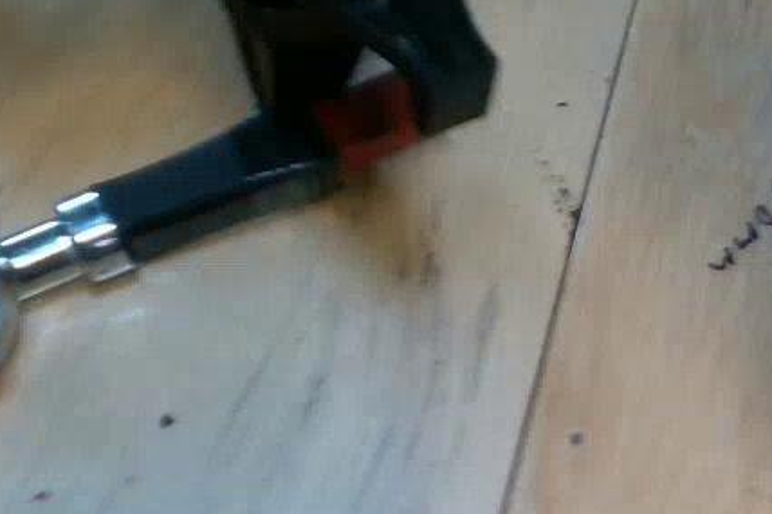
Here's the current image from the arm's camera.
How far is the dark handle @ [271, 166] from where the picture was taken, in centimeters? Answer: 33.5 cm
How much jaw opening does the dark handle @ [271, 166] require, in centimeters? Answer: 2.5 cm
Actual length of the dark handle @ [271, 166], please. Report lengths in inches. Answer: 2.6 in
